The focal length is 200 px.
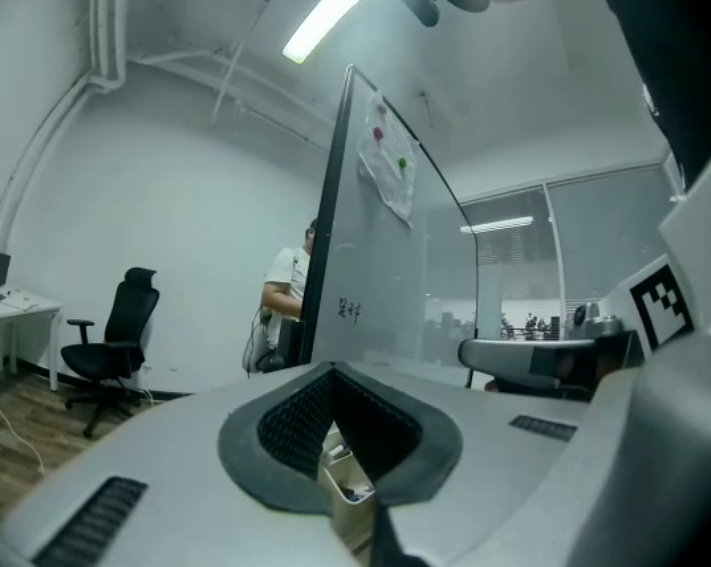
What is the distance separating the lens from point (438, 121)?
6.574 feet

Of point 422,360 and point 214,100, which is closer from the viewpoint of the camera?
point 422,360

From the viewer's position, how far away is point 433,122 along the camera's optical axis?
204.0 centimetres

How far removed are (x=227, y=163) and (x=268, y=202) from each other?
626 mm

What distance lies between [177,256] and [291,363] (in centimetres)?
193.8

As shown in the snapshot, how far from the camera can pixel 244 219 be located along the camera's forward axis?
1.85 m

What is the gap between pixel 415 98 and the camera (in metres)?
1.75

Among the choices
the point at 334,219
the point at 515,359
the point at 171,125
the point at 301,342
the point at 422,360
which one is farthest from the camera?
the point at 171,125

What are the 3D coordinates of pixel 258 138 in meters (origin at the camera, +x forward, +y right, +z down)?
(1.861, -1.144, -1.730)

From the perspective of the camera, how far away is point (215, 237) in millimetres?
1637

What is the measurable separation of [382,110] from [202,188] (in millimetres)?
1980

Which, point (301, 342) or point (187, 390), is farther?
point (187, 390)

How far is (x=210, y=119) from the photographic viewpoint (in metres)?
1.43

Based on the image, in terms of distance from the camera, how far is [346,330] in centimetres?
29.2

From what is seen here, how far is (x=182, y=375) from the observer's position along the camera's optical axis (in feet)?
4.63

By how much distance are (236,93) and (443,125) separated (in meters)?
2.55

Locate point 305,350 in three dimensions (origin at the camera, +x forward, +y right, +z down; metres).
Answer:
(0.232, -0.059, 0.081)

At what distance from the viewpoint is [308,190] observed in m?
2.42

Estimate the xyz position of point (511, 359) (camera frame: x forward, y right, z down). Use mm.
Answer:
(125, 113, 57)

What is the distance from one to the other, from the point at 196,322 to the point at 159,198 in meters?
1.21

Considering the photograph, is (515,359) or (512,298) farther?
(512,298)

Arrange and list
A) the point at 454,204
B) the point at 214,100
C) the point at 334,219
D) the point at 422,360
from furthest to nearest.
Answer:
the point at 214,100 → the point at 454,204 → the point at 422,360 → the point at 334,219

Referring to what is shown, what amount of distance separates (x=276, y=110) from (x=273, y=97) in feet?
0.54
